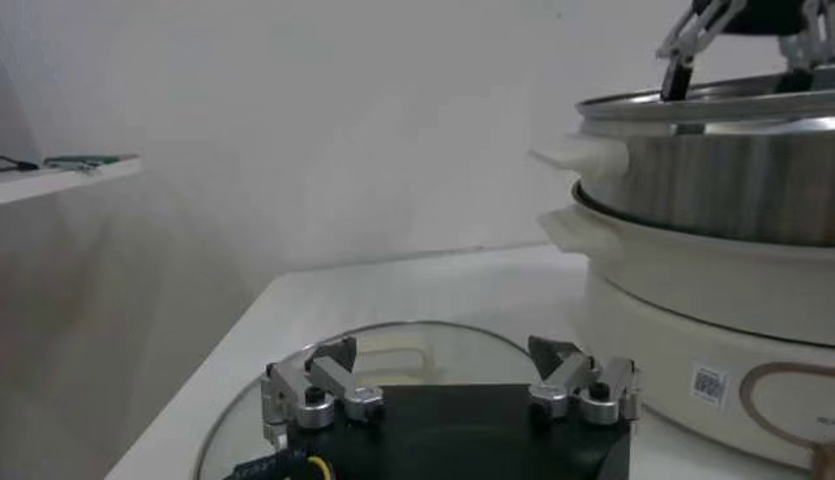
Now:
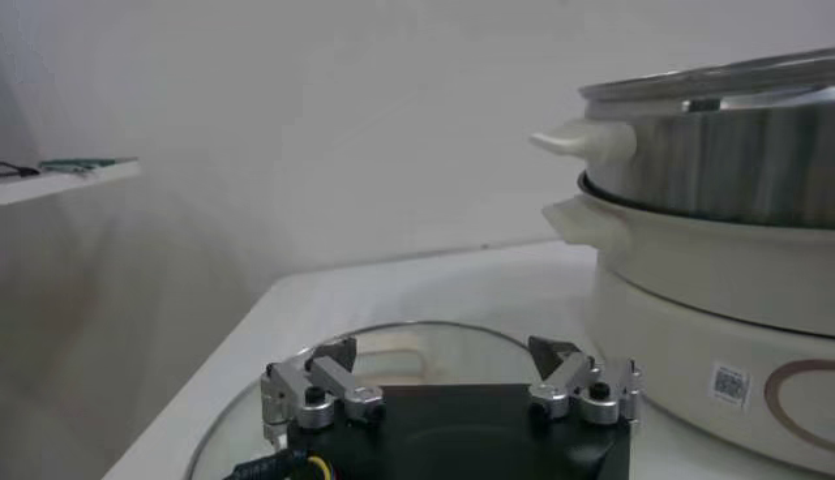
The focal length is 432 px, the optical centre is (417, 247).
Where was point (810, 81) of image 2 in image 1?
[786, 113]
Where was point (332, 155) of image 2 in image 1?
[331, 157]
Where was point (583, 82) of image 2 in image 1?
[579, 97]
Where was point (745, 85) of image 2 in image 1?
[728, 113]
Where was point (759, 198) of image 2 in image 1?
[741, 216]
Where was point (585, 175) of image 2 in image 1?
[578, 186]
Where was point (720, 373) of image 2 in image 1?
[700, 374]
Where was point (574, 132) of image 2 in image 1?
[572, 149]
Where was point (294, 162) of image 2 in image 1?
[294, 162]
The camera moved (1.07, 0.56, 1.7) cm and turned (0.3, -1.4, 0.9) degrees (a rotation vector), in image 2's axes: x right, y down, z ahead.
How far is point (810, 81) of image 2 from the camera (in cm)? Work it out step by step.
In image 1: (786, 113)
Lens distortion: small
Corrected for the turn = (786, 113) rotated by (-0.3, 1.4, -0.9) degrees = (802, 107)
Disparity in y = 107 − 81 = 26 px
Pixels from centre = 107 − 247 = -140 px
Depth = (focal length × move down − pixels from centre × move ahead) / disparity = (432 × 0.56 − (-140) × 1.7) / 26 = (241.92 − (-238)) / 26 = 479.92 / 26 = 18.5 cm
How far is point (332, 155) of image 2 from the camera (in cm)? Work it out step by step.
In image 1: (331, 157)
Lens distortion: small
Corrected for the turn = (331, 157) rotated by (-0.3, 1.4, -0.9) degrees = (341, 161)
Disparity in x = 341 − 332 = 9 px, too small to triangulate
Depth by eye ≈ 65.0 cm
